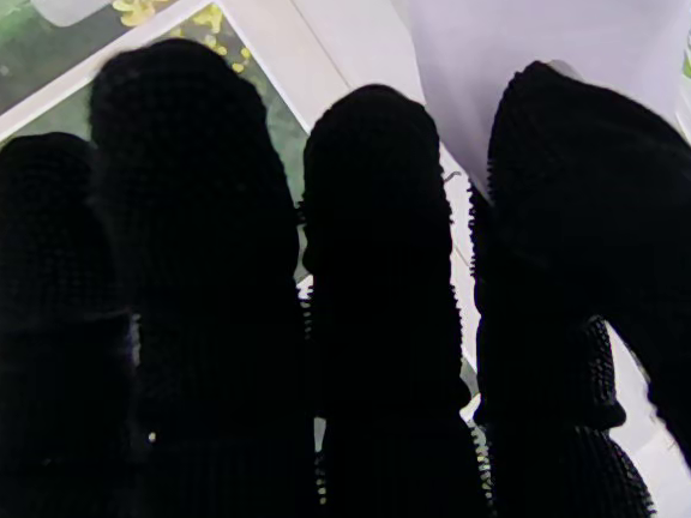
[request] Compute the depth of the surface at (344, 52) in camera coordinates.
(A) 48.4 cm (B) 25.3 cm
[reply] (A)
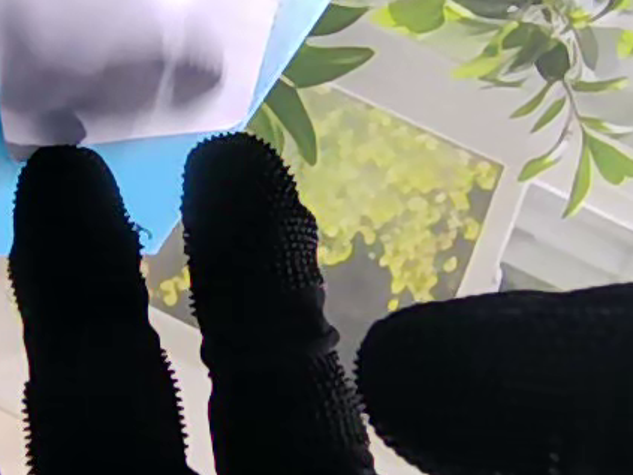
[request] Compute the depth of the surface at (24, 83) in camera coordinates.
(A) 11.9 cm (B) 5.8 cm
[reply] (A)
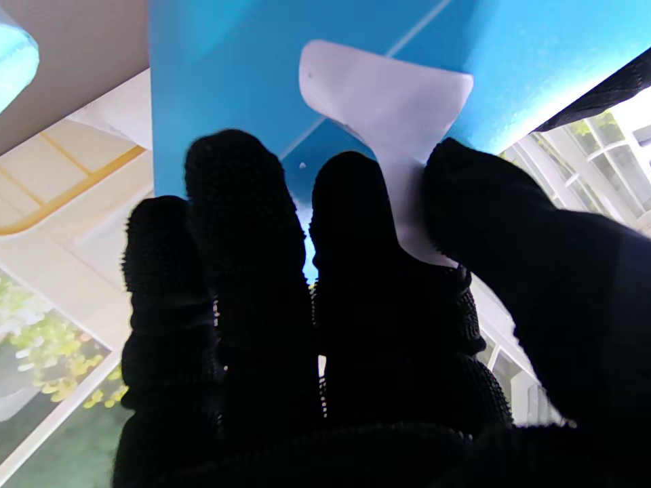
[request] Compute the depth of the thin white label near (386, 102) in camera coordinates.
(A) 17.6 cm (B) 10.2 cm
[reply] (B)
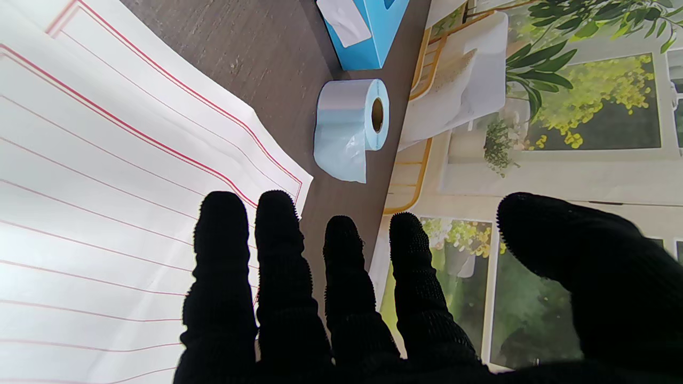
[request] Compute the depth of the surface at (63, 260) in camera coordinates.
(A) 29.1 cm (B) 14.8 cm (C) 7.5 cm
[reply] (B)
